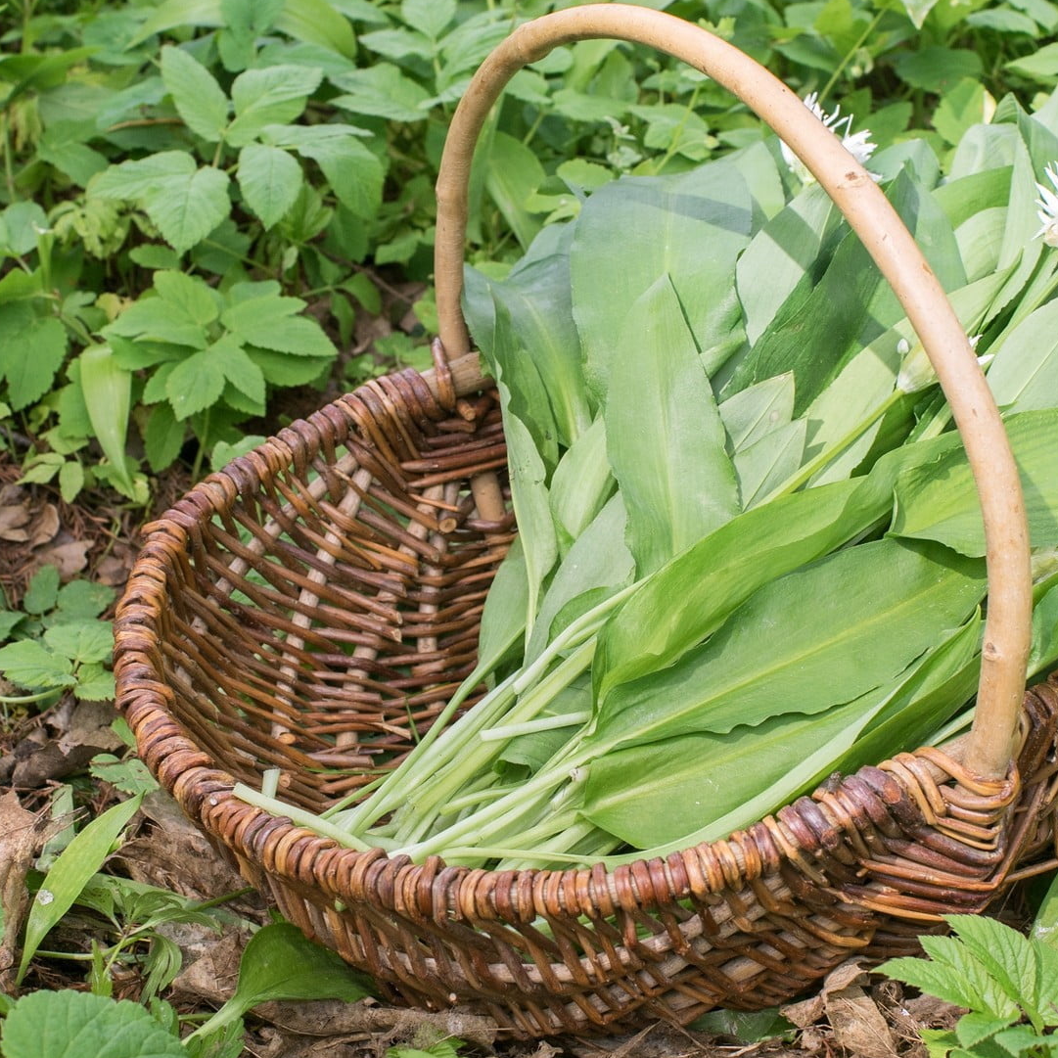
1. Distance of the basket handle seen at (x=880, y=251) from the lens? [millimeters]
430 mm
2. Distance of the bundle of wild garlic leaves seen at (x=847, y=464) from the lens? [millimeters]
501 mm
3. Distance of the spot at (x=400, y=564) from the lens? [millimeters]
589 mm
4. Distance of the spot at (x=26, y=905) from the lens? [millimeters]
497 mm
5. Distance of the spot at (x=158, y=324) from the lens? [millimeters]
621 mm
6. Distance of the spot at (x=417, y=584) from the lens? [millimeters]
599 mm
7. Estimate how far the bundle of wild garlic leaves seen at (x=847, y=464) lies from the basket handle seen at (x=880, y=251) in the physical scene. [millimeters]
86 mm
8. How far off is the spot at (x=26, y=905) from the spot at (x=158, y=324)? [millimeters]
207 mm
